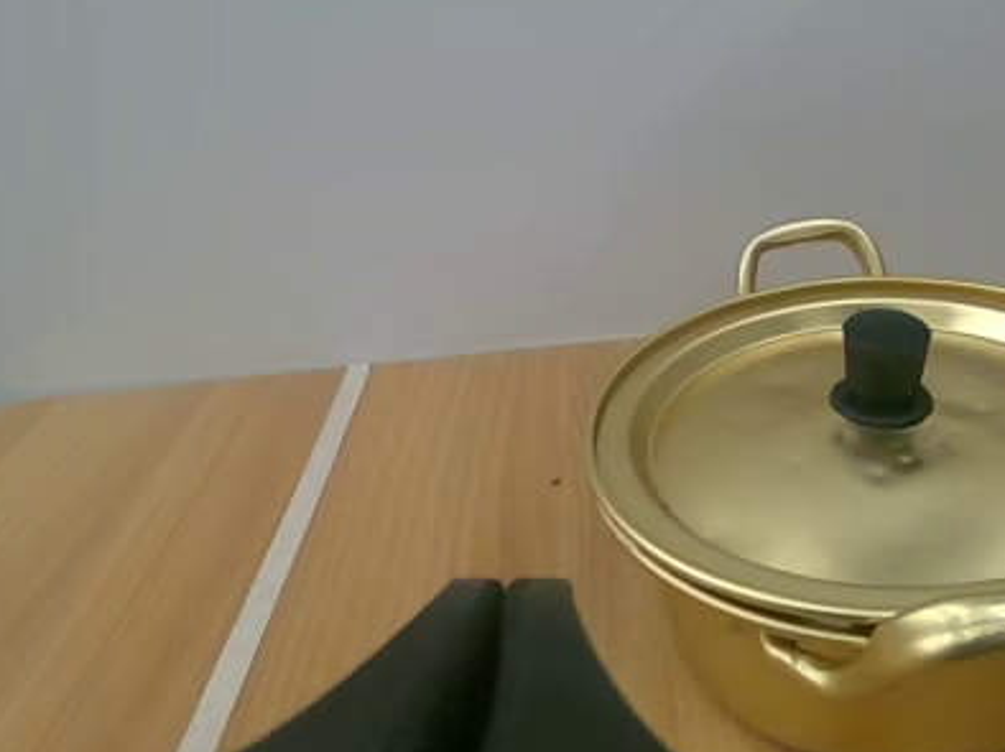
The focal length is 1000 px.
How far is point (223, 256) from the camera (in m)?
0.474
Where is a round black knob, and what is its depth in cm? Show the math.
Pixel: (888, 342)
Opposite edges: (882, 309), (882, 426)
Apparent size = 426 - 309 = 117 px
Actual size ~ 3.2 cm
Depth = focal length * actual size / apparent size = 1000 * 3.2 / 117 = 27.4 cm
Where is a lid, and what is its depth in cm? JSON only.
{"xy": [871, 444], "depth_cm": 26.2}
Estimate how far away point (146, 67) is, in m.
0.425
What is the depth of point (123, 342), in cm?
49.9
